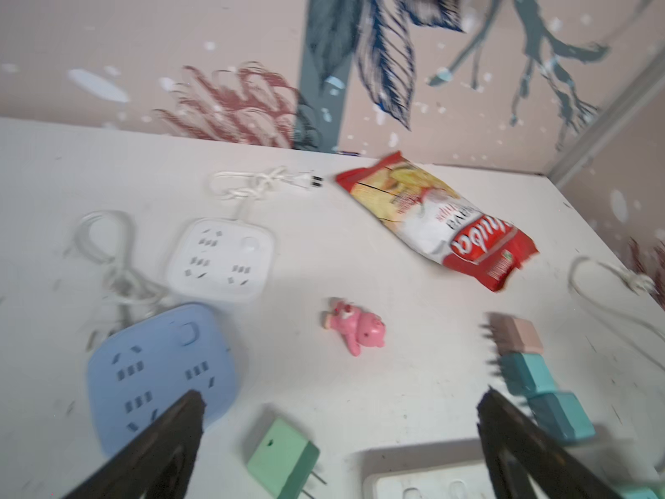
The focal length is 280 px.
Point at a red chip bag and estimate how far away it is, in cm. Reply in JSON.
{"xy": [475, 243], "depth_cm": 38.3}
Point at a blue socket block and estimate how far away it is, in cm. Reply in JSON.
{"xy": [525, 371], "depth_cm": 31.5}
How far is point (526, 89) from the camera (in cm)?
54.2
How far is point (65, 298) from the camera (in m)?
0.269
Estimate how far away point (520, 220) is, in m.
0.541
